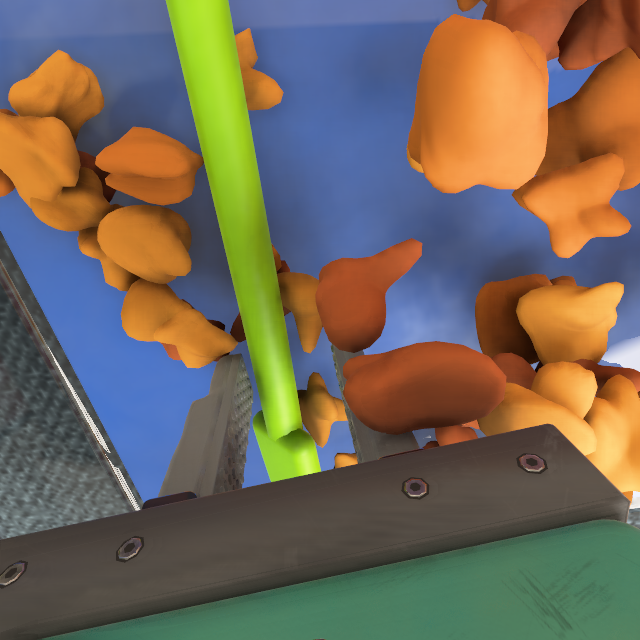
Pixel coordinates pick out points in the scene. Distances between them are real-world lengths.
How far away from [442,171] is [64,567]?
0.093 m

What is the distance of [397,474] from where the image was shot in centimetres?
7.1

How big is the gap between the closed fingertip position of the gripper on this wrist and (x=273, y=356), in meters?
0.021

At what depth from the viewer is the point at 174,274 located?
14.5cm

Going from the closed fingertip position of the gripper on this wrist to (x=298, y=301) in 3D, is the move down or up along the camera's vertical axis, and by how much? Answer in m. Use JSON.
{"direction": "up", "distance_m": 0.025}

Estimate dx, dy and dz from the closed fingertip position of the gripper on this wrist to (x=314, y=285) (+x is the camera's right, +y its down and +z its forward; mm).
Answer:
(10, -31, -21)

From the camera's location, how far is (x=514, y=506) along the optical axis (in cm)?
6.1

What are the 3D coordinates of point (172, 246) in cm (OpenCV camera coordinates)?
(-5.3, -2.6, 14.0)

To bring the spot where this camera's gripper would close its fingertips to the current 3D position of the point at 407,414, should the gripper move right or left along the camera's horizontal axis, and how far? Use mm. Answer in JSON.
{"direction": "right", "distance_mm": 32}

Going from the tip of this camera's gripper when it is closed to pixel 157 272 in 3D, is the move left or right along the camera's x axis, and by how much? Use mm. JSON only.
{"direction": "left", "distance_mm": 50}

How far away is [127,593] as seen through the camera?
60mm

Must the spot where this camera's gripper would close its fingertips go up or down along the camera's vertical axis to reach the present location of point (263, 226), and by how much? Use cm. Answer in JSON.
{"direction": "up", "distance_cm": 4.8}

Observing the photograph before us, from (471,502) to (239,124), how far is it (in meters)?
0.106

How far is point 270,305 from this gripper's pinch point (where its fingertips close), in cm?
3.7

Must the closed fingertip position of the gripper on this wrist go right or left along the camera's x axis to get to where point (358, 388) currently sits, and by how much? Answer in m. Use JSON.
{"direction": "right", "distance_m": 0.021}

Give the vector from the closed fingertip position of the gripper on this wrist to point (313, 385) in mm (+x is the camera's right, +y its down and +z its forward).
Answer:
(9, 10, 3)

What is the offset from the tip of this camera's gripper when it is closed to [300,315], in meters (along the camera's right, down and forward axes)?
(0.005, -0.020, -0.014)

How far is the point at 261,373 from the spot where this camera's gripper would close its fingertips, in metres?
0.019

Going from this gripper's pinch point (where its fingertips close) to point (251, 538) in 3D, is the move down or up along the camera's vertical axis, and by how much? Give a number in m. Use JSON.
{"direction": "down", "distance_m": 0.018}
